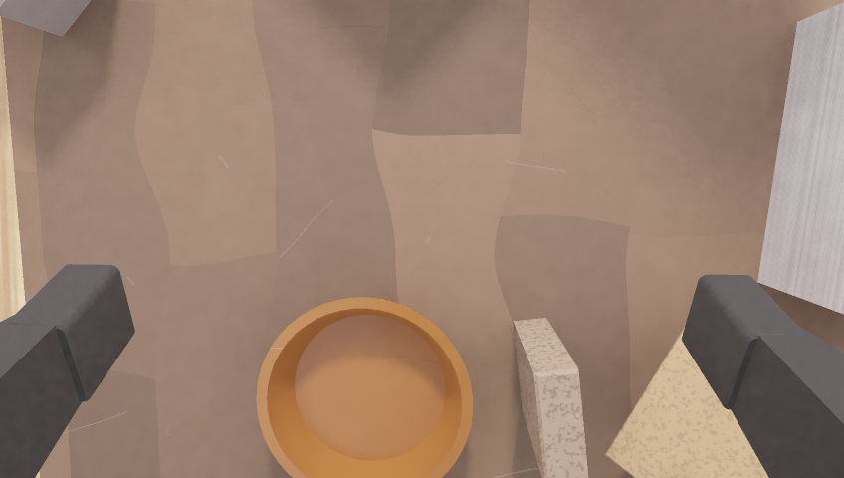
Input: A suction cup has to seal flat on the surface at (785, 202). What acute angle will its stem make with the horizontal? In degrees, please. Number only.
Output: 0
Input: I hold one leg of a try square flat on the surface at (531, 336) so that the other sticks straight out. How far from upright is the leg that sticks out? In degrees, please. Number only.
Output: 90
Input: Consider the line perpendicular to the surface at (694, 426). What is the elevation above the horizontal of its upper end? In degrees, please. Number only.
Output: 52
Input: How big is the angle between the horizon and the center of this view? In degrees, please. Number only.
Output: 83
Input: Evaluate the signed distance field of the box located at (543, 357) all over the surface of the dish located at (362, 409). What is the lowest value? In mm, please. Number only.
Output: 15
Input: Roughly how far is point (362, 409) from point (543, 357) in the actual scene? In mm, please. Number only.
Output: 69
